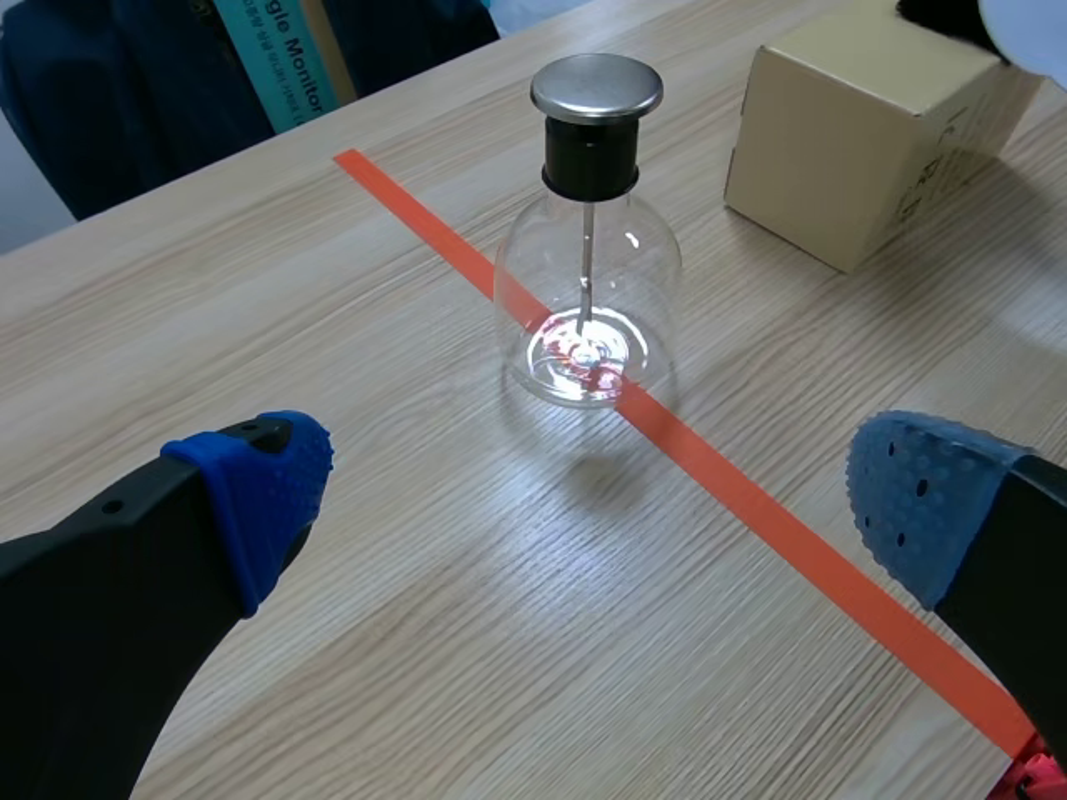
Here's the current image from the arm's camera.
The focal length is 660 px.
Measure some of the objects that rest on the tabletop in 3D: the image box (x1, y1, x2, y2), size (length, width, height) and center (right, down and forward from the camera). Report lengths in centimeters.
- clear glass bottle: [495, 53, 682, 408], [8.2, 5.5, 15.3], [2.4, -6.0, 29.4] cm

